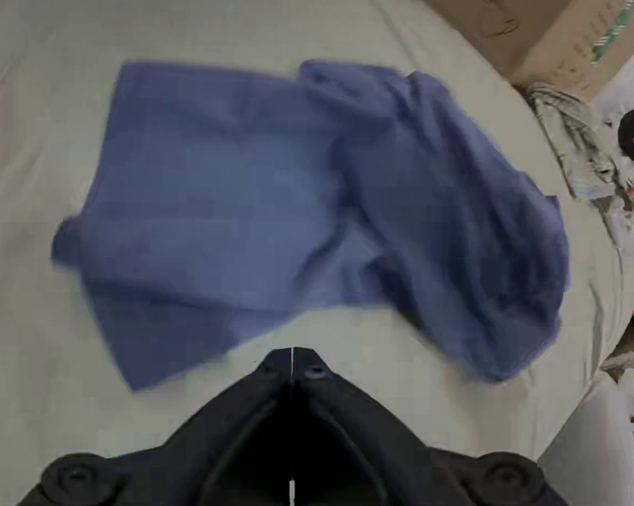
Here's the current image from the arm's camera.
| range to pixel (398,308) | 8.2 inches |
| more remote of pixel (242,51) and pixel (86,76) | pixel (242,51) |
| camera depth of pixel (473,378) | 8.1 inches |
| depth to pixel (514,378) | 8.6 inches |
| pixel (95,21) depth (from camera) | 8.5 inches |
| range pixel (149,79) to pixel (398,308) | 10.4 inches |
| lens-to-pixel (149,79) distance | 8.0 inches |
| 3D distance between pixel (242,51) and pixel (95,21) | 7.2 inches |
